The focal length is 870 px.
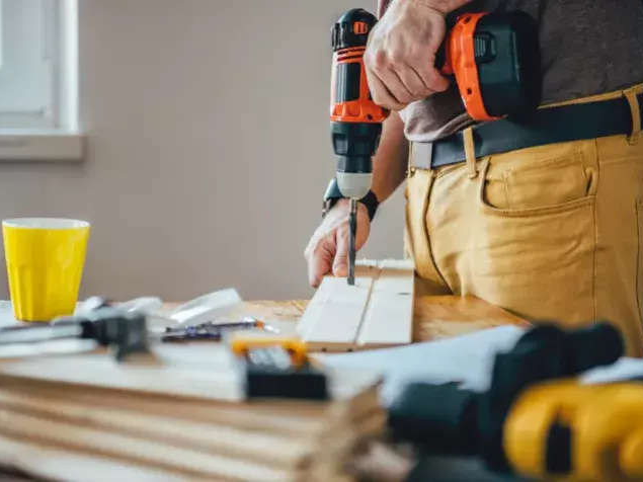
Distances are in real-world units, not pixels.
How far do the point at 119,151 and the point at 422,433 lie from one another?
1.56 m

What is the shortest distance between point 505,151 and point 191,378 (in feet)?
2.25

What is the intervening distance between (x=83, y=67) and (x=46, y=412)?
4.95 feet

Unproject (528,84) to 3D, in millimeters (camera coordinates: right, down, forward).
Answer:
(241, -183, 1017)

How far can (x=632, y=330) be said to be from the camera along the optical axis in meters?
1.09

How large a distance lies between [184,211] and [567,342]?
158 cm

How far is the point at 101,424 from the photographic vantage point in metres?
0.48

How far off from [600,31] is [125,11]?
1162 mm

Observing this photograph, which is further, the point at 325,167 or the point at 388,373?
the point at 325,167

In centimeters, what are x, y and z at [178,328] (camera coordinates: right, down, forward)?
(-14, 8, 84)

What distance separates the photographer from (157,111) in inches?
75.6

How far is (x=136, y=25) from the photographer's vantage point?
6.21ft

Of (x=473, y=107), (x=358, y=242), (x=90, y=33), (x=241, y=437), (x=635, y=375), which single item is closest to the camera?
(x=241, y=437)

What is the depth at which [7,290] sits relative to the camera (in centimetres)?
192

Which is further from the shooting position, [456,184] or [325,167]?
[325,167]

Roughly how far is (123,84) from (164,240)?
1.17 feet

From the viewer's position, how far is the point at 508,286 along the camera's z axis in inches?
42.4

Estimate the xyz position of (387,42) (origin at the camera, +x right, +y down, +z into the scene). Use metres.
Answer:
(0.08, -0.25, 1.10)

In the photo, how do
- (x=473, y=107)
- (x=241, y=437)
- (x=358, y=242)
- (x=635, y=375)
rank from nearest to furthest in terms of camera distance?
(x=241, y=437) < (x=635, y=375) < (x=473, y=107) < (x=358, y=242)

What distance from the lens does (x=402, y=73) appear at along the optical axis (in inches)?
43.2

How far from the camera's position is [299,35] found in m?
1.96

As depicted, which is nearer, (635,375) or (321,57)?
(635,375)

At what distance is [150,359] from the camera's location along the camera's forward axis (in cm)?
56
